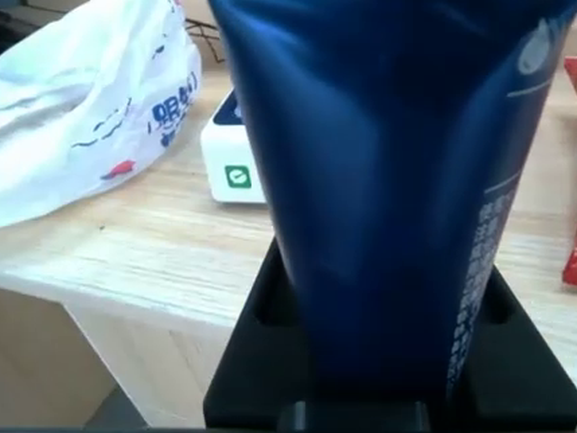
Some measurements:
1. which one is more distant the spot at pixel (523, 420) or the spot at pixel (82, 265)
the spot at pixel (82, 265)
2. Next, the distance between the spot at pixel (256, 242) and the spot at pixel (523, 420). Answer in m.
roughly 0.233 m
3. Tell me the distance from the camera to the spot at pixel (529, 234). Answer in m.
roughly 0.242 m
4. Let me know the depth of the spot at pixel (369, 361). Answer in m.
roughly 0.063 m
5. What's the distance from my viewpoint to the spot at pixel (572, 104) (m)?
roughly 0.351 m
